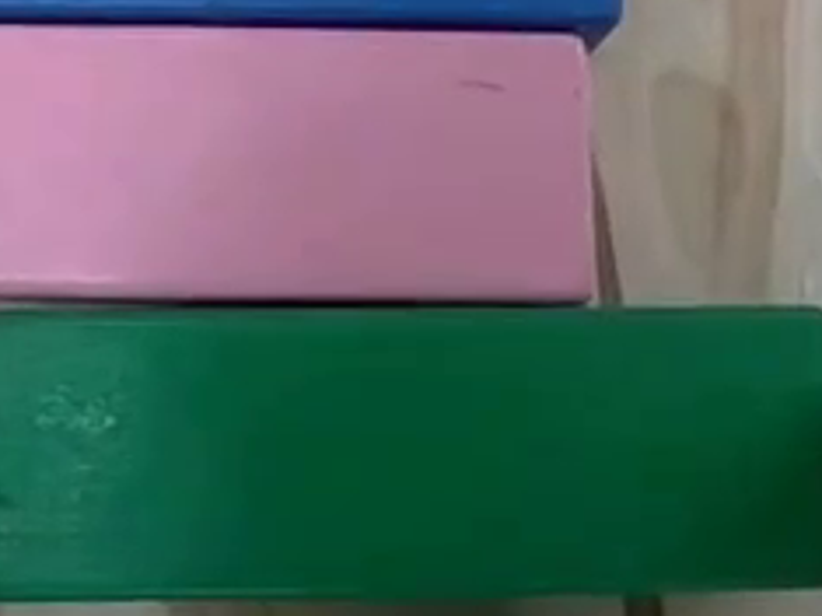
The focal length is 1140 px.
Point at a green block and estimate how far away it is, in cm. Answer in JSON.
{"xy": [229, 453], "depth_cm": 8.9}
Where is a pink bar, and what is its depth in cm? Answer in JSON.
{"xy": [159, 162], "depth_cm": 9.4}
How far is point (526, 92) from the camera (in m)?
0.096
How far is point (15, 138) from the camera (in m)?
0.094
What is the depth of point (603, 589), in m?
0.090
